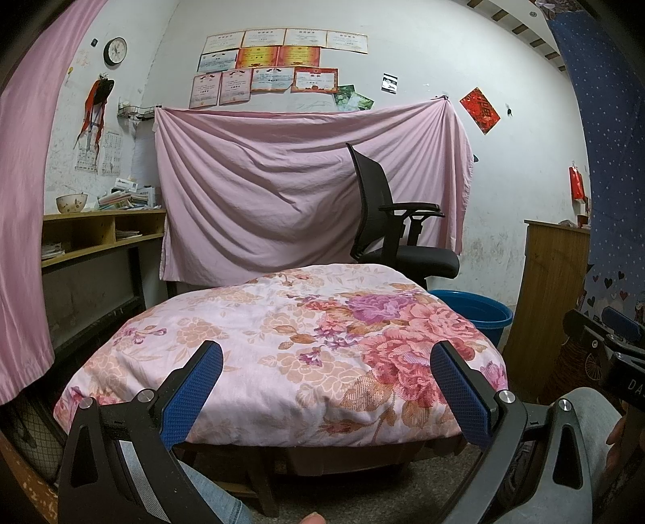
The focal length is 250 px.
Q1. What is the distance between the camera and the surface at (173, 379)? Reply in plain English.
A1. The camera is separated from the surface at (173, 379) by 74 mm.

Q2. Which is the more distant of the surface at (306, 312) and the surface at (184, 119)? Reply in plain English.
A2. Of the pair the surface at (306, 312) and the surface at (184, 119), the one farther out is the surface at (184, 119).

Q3. What distance separates the surface at (123, 192) from the surface at (382, 429)? Reply in plain English.
A3. The direct distance between the surface at (123, 192) and the surface at (382, 429) works out to 1427 mm.

Q4. Tell me by how much the surface at (112, 265) is farther from the camera than the surface at (123, 192). Reply in plain English.
A4. The offset in depth of the surface at (112, 265) relative to the surface at (123, 192) is 141 mm.

Q5. Identify the one closer to the camera: the surface at (382, 429) or the surface at (272, 256). Reply in plain English.
A5. Between the surface at (382, 429) and the surface at (272, 256), the one that comes first in depth is the surface at (382, 429).

Q6. Measure the surface at (272, 256) to the surface at (184, 119), straight line. Reply in plain English.
A6. The straight-line distance between the surface at (272, 256) and the surface at (184, 119) is 1007 mm.

